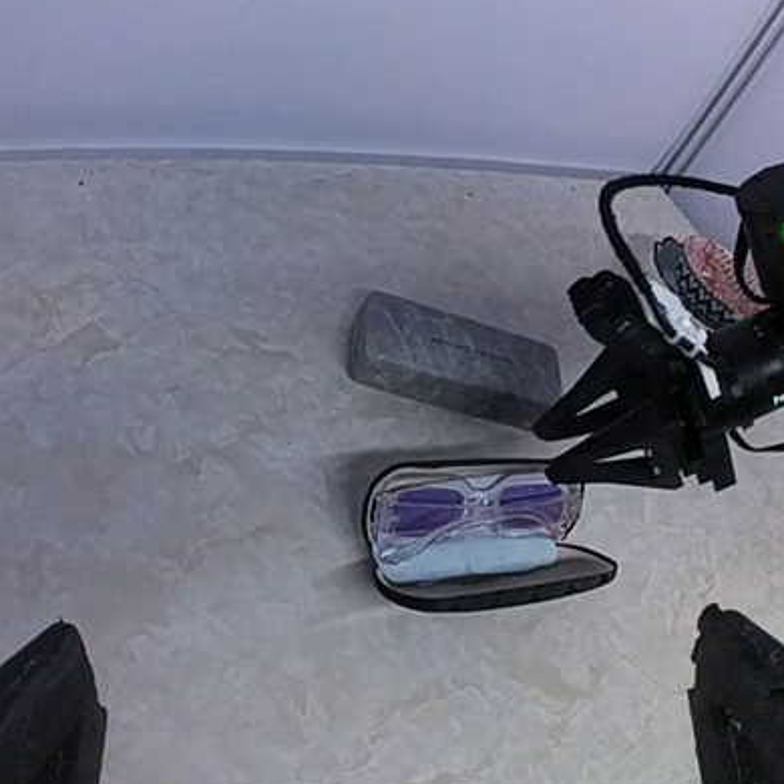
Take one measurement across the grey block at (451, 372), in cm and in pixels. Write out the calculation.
True span: about 7.0 cm
Edges: (442, 406), (468, 319)
Span in pixels = sqrt((468 - 442)^2 + (406 - 319)^2) = 91 px
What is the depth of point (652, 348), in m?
0.33
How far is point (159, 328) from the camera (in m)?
0.47
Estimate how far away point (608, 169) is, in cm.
93.9
